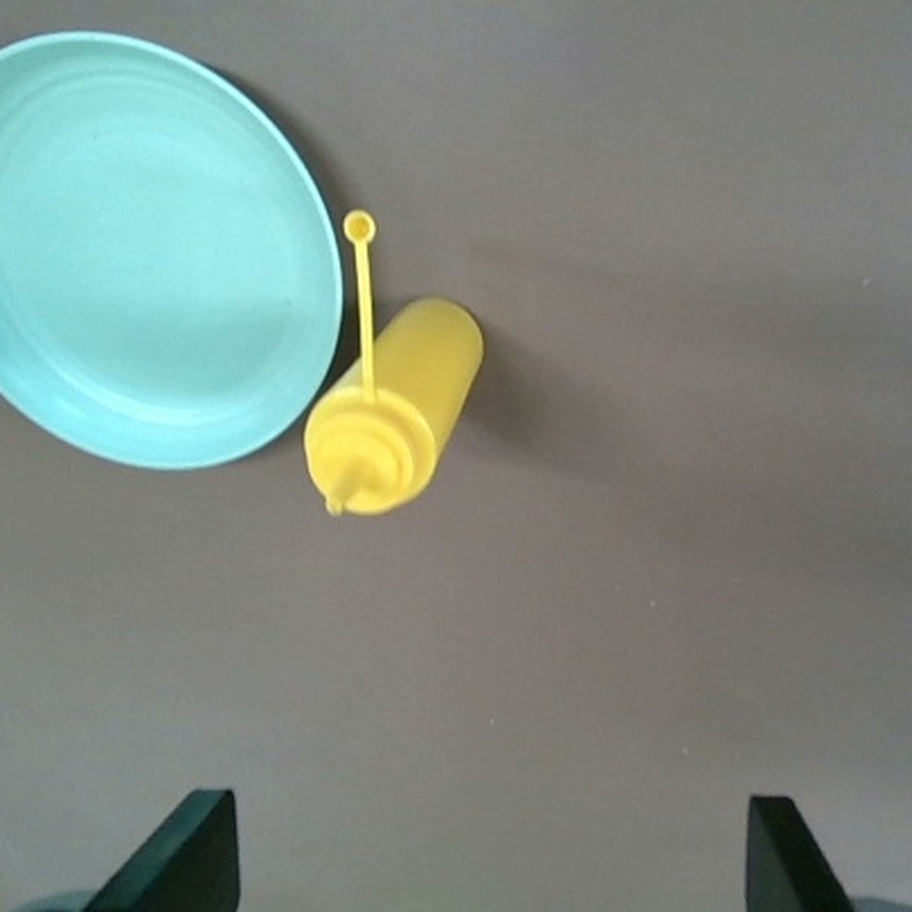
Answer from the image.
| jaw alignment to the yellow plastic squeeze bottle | left by 49 mm, then up by 66 mm |
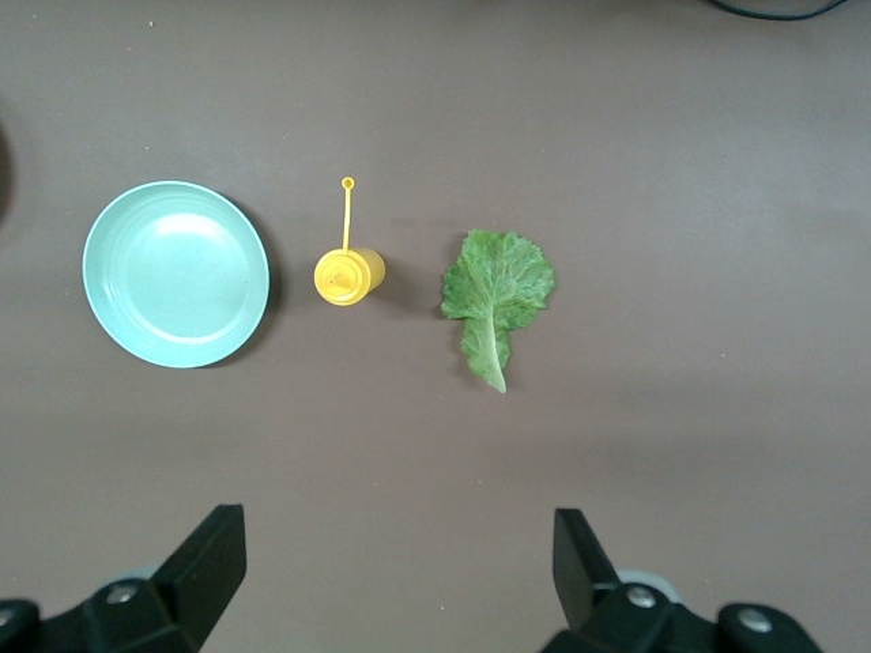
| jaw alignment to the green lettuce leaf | right by 77 mm, then up by 55 mm |
